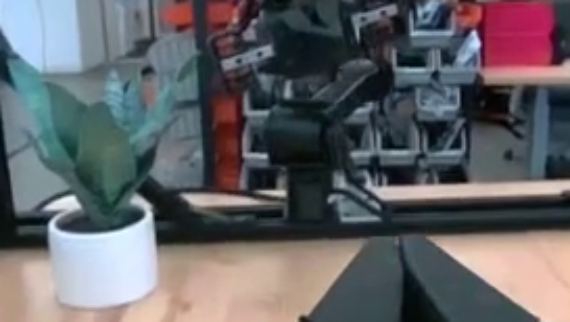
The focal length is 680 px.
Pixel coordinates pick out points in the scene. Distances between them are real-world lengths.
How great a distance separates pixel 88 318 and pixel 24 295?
0.088 m

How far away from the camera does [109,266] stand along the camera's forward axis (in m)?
0.615

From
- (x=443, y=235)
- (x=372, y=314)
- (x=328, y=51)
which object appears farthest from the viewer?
(x=443, y=235)

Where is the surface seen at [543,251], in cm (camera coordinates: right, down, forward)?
(27.0, 9.5, 69.0)

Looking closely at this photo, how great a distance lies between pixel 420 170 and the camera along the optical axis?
223.5 centimetres

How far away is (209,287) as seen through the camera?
0.652 metres

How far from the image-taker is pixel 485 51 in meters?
2.260

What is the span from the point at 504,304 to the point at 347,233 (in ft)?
2.209

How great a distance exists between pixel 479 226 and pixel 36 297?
460 millimetres

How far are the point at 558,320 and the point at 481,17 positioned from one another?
5.991ft

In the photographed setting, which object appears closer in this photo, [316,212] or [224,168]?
[316,212]

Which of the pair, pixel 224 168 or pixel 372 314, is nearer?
pixel 372 314

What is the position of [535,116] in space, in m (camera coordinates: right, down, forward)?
(0.954, -0.171, 2.512)

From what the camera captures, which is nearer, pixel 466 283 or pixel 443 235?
pixel 466 283

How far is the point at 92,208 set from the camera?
63.2 cm

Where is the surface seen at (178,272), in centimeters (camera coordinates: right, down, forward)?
(-10.5, 11.1, 68.6)

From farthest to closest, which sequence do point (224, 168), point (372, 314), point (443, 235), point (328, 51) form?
point (224, 168) > point (443, 235) > point (328, 51) > point (372, 314)

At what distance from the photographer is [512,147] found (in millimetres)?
3356

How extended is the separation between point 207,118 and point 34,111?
1.778 meters

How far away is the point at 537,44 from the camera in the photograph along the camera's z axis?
2260mm

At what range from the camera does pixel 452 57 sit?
2.184m

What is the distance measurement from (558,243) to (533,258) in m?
0.051

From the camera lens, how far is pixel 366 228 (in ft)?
2.448
